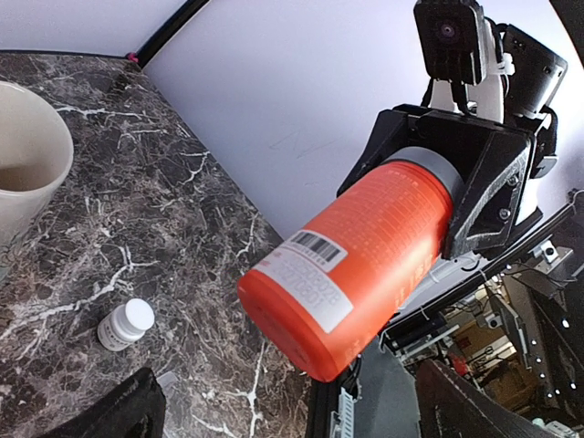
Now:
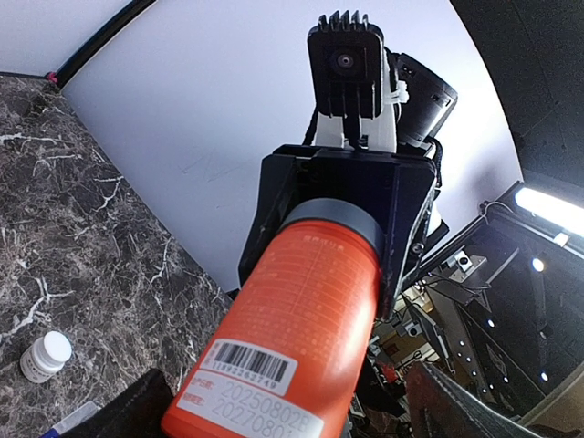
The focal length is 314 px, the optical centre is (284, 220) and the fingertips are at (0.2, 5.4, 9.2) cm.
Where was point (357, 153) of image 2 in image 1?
[465, 118]
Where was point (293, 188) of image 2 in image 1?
[401, 140]
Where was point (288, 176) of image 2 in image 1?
[396, 128]
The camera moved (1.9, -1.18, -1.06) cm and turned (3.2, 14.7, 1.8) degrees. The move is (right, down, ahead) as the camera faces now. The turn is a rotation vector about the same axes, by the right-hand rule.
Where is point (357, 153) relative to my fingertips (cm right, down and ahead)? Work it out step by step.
Same point in image 1: (465, 118)
Lens distortion: too large to triangulate
Depth ~ 17.3 cm
Right of the camera ~ 4.2 cm
Down from the camera ~ -3.8 cm
From the fingertips = (right, down, depth) - fingertips = (4.2, -3.8, 17.3) - (0.2, 5.4, 9.2) = (4.0, -9.2, 8.1) cm
Is that point where the fingertips would close? no
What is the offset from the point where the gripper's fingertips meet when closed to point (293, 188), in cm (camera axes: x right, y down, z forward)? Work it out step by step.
Same point in image 1: (401, 140)
Lens distortion: too large to triangulate
Depth ~ 16.9 cm
Right of the camera = (x - centre x) * depth / focal length = (293 - 284) * 16.9 / 314 = 0.5 cm
Down from the camera = (y - centre y) * depth / focal length = (188 - 220) * 16.9 / 314 = -1.7 cm
From the fingertips = (right, down, depth) - fingertips = (0.5, -1.7, 16.9) - (0.2, 5.4, 9.2) = (0.3, -7.1, 7.7) cm
Is that point where the fingertips would close? no
